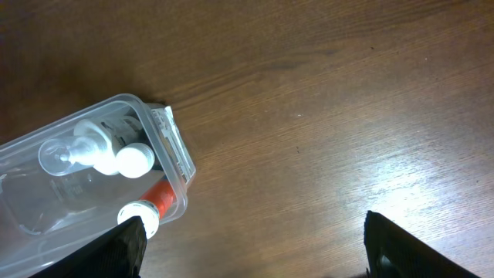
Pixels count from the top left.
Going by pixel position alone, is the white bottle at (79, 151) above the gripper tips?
yes
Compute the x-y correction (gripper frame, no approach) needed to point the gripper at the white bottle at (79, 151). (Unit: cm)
14.7 cm to the left, 3.2 cm down
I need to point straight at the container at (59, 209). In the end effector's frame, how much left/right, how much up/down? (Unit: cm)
27.7 cm to the left, 17.8 cm down
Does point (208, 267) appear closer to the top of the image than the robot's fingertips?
no
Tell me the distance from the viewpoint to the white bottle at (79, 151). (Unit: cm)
22.1 cm
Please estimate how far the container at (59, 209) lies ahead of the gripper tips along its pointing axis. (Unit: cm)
21.7 cm
